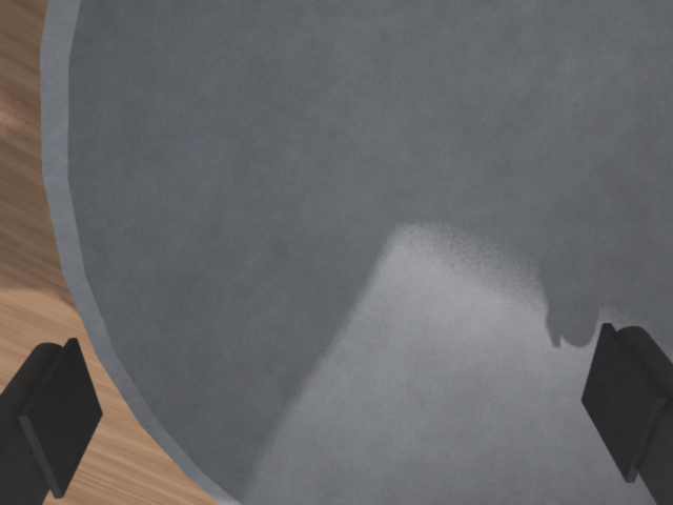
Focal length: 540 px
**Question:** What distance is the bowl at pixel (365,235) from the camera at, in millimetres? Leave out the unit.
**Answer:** 114

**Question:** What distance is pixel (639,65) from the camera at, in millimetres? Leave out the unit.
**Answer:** 96

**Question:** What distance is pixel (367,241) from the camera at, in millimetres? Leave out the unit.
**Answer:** 115

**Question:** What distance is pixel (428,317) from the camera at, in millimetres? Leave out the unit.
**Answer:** 124

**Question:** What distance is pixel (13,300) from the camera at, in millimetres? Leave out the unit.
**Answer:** 132

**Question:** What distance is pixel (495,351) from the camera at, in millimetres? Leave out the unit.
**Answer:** 127

